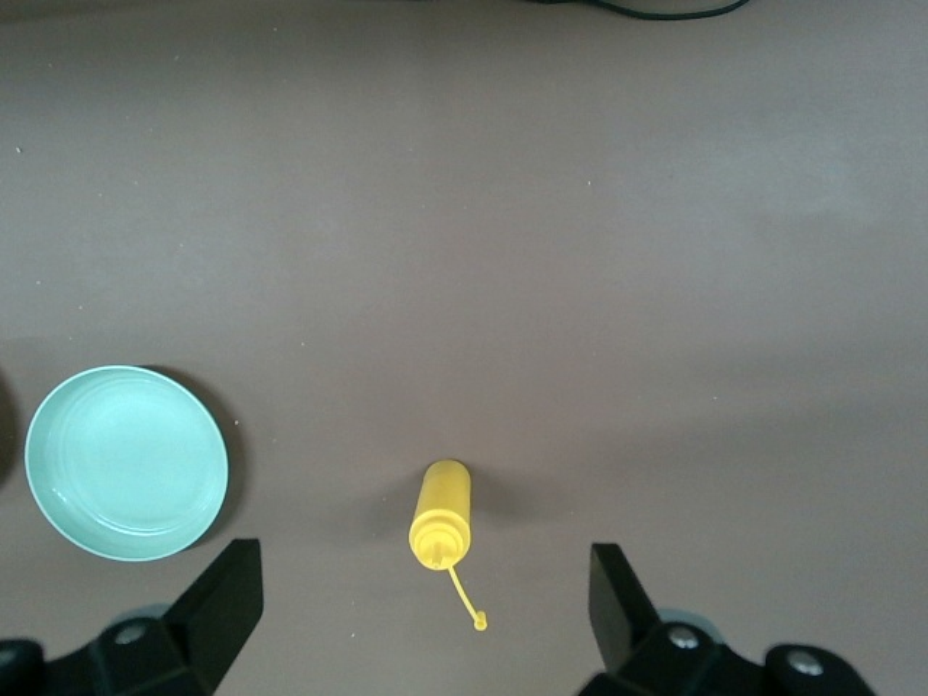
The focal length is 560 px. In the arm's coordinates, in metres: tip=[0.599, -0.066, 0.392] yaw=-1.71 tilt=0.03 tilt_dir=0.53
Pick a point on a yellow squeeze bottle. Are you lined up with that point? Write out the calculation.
Yellow squeeze bottle: at (440, 532)
Spot straight below the gripper: (460, 374)
Offset right in the picture ≈ -0.013 m
Offset up in the picture ≈ -0.102 m
Picture right, in the arm's axes = (cos(yaw), sin(yaw)) = (cos(-1.71), sin(-1.71)) = (-0.139, -0.990)
Picture up, in the arm's axes = (-sin(yaw), cos(yaw)) = (0.990, -0.139)
Move = offset right · picture right + offset up · picture up = -0.013 · (-0.139, -0.990) + (-0.102) · (0.990, -0.139) = (-0.099, 0.027) m
Goal = tip + move = (0.599, -0.066) + (-0.099, 0.027) = (0.500, -0.039) m
Distance to move = √((-0.099)² + 0.027²) = 0.103 m
Lined up (within 0.02 m)? 0.103 ≥ 0.02, so no
